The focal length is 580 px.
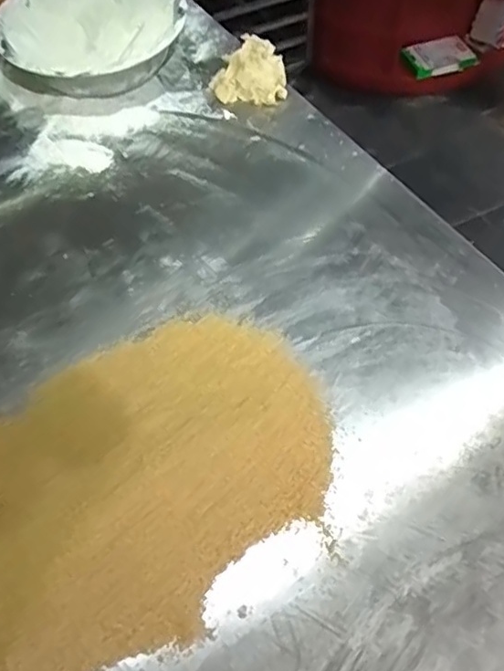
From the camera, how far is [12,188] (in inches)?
32.98

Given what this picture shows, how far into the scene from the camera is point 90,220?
0.782 metres

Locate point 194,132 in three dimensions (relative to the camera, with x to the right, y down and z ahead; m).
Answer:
(-0.085, -0.302, 0.859)

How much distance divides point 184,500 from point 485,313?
39.5cm

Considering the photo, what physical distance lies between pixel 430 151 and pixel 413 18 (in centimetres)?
52.7

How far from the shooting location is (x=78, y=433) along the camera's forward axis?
0.573 m

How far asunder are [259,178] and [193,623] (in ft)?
1.809

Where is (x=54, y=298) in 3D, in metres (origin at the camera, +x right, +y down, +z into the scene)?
(-0.240, -0.046, 0.710)

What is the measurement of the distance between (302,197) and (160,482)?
0.427 m

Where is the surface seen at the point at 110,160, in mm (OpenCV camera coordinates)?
(-204, -254, 839)

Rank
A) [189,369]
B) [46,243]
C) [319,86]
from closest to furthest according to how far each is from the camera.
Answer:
[189,369]
[46,243]
[319,86]

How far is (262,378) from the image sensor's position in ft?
2.029

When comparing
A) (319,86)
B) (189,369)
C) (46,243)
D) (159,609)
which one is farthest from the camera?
(319,86)

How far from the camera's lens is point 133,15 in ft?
3.185

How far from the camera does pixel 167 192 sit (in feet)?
2.604

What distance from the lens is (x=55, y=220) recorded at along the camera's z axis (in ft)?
2.637

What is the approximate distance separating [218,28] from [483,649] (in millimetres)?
978

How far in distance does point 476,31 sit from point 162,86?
1675 millimetres

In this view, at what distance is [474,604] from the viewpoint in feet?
1.692

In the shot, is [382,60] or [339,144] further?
[382,60]

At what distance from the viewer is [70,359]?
663mm

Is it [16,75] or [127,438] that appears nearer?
[127,438]

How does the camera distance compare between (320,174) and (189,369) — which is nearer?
(189,369)
